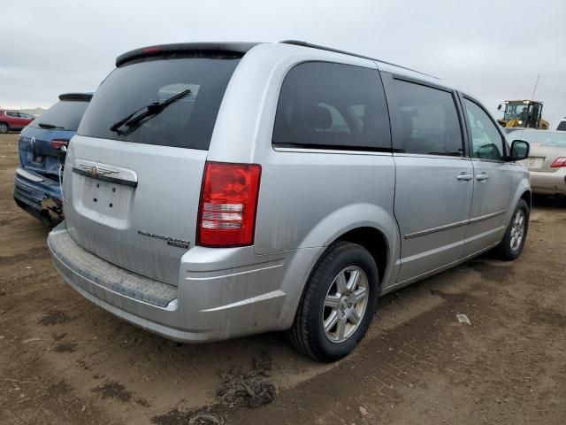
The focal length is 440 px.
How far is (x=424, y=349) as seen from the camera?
9.80 feet

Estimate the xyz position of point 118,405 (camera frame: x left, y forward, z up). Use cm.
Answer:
(85, 229, -100)

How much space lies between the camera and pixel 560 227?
695 centimetres

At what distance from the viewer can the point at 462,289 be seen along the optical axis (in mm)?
4109

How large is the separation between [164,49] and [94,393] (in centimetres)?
195

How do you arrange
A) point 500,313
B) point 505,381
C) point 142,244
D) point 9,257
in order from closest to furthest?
point 142,244, point 505,381, point 500,313, point 9,257

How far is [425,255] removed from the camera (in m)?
3.33

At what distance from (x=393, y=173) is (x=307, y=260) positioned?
0.90 m

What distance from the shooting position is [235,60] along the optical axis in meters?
2.26

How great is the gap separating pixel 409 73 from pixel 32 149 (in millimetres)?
3990

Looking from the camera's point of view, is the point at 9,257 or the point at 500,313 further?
the point at 9,257

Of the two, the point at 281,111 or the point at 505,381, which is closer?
the point at 281,111

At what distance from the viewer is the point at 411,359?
2.85 meters

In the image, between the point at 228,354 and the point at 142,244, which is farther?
the point at 228,354

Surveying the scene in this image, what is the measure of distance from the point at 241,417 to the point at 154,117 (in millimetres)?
1611

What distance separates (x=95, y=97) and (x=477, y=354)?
3.06 meters

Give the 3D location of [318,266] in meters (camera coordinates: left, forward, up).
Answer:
(-0.20, 2.48, -0.30)

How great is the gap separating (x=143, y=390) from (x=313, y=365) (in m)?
0.99

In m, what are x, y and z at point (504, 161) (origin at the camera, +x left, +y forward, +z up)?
(-2.16, 4.30, 0.50)

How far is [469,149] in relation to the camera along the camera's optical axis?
373 cm

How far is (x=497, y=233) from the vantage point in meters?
4.45

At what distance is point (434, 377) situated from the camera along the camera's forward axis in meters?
2.66

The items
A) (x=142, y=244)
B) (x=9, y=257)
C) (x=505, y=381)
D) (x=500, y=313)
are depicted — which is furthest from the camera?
(x=9, y=257)
